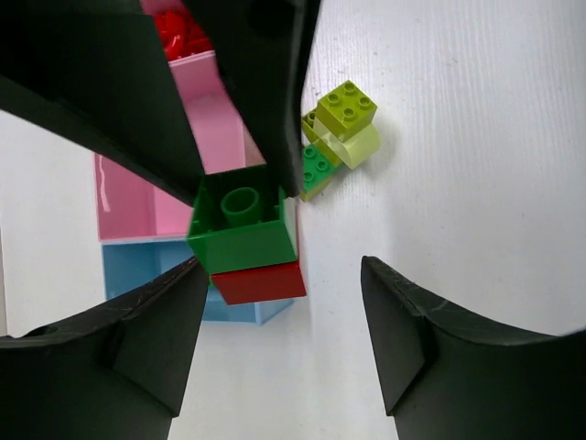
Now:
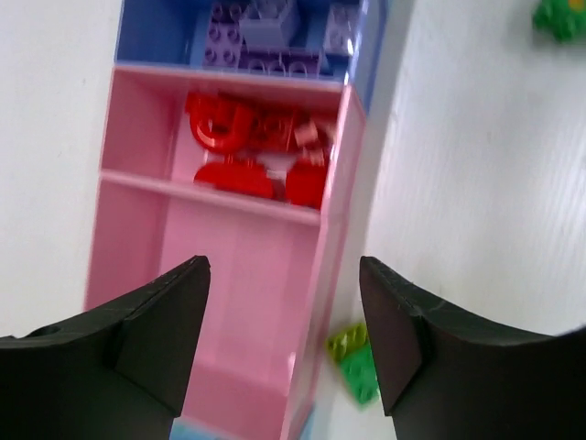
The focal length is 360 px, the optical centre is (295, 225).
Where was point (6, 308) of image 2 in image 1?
[48, 259]
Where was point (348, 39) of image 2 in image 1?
out of view
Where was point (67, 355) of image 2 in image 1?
on the gripper
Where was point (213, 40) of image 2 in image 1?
out of view
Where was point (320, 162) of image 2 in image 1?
hidden
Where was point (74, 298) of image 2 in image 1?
[96, 228]
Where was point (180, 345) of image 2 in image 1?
on the gripper
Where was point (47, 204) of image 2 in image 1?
[62, 165]
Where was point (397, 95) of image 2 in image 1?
out of view
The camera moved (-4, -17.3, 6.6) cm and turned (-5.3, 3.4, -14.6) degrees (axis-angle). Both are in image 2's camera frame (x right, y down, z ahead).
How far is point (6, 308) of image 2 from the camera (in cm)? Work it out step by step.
In image 1: (48, 259)
Lens distortion: small
Without the rotation = (48, 259) rotated by (5.3, -3.4, 14.6) degrees = (18, 158)
Disparity in y = 158 − 308 = -150 px
Pixels from centre = 158 − 225 = -67 px
Depth = (focal length × move down − pixels from centre × move ahead) ÷ disparity = (360 × (-17.3) − (-67) × 6.6) ÷ (-150) = (-6228 − (-442.2)) ÷ (-150) = -5785.8 ÷ (-150) = 38.6 cm
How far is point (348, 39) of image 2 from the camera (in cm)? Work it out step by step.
In image 1: out of view, so can't triangulate
Depth by eye ≈ 24.0 cm
